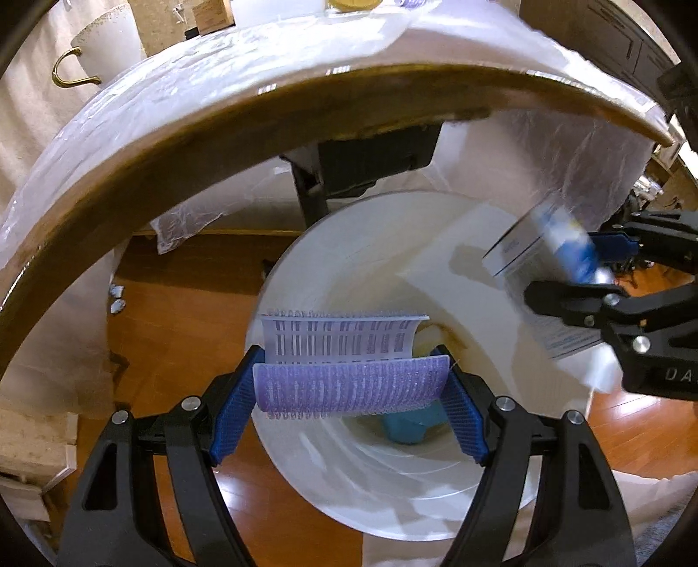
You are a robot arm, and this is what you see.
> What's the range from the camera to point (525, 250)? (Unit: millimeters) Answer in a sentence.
The range from the camera to point (525, 250) is 103 mm.
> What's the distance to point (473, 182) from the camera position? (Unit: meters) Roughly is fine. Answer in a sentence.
From the lens, point (473, 182) is about 0.55 m away.
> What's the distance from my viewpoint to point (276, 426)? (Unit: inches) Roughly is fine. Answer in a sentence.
From the lens, point (276, 426) is about 6 in away.
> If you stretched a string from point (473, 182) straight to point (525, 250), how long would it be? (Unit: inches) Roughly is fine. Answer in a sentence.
The segment joining point (473, 182) and point (525, 250) has a length of 21 in.
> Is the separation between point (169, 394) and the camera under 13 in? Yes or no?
no
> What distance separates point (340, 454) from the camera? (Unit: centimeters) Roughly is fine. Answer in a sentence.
In camera coordinates, point (340, 454) has a depth of 21 cm.
